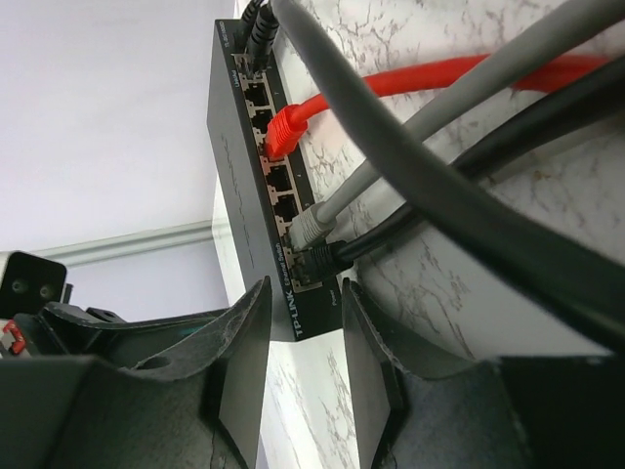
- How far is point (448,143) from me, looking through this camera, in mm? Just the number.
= 90
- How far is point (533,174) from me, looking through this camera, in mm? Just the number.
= 71
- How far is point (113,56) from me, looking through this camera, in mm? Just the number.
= 273
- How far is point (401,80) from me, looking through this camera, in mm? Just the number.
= 93
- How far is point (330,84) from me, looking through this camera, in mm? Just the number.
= 63
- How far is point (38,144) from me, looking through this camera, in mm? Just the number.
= 337
